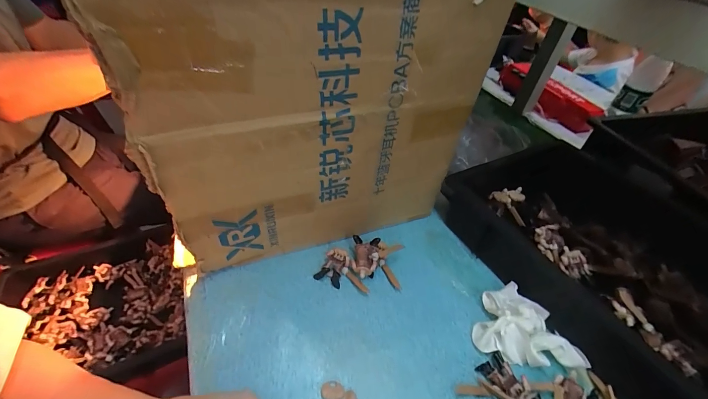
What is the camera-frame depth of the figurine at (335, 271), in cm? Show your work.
Edge pixels: (317, 272), (367, 293)
Actual size across the line of sight ~ 7.8 cm
Apparent size = sqrt((367 - 317)**2 + (293 - 272)**2) = 54 px
Focal length ~ 310 px
Depth = focal length * actual size / apparent size = 310 * 7.8 / 54 = 44.8 cm
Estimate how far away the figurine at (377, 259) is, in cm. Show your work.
Edge pixels: (353, 235), (399, 290)
Actual size across the line of sight ~ 10.3 cm
Apparent size = sqrt((399 - 353)**2 + (290 - 235)**2) = 72 px
Depth = focal length * actual size / apparent size = 310 * 10.3 / 72 = 44.3 cm
